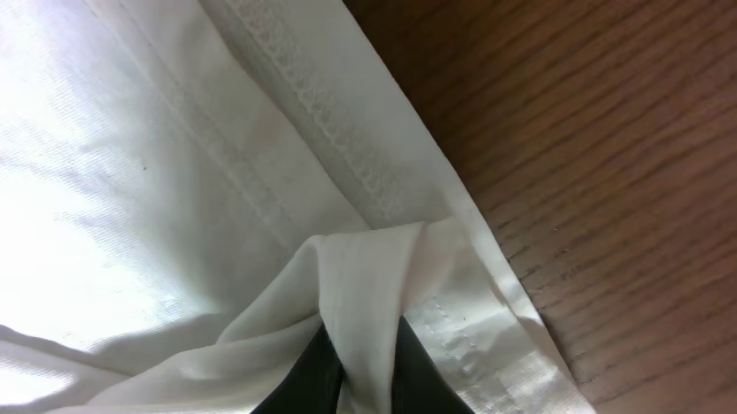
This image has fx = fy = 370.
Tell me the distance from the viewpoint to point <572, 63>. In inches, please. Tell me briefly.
Approximately 3.1 inches.
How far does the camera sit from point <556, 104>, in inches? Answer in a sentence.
It's roughly 3.2 inches from the lens.
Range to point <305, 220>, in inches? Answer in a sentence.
Its depth is about 3.4 inches.
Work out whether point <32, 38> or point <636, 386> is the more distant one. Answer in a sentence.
Point <636, 386> is more distant.
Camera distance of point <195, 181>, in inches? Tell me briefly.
3.3 inches.
